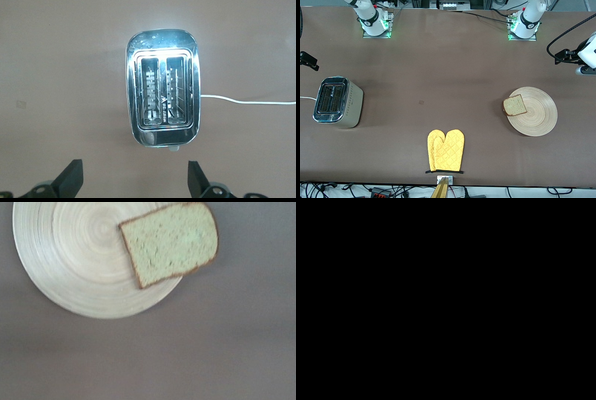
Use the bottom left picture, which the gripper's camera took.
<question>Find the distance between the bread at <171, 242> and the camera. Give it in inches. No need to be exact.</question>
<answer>18 inches</answer>
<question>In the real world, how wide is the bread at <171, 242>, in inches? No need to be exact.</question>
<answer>6 inches</answer>
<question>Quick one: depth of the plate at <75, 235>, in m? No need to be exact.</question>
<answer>0.50 metres</answer>
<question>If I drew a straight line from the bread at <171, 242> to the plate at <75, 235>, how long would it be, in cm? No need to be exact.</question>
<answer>17 centimetres</answer>
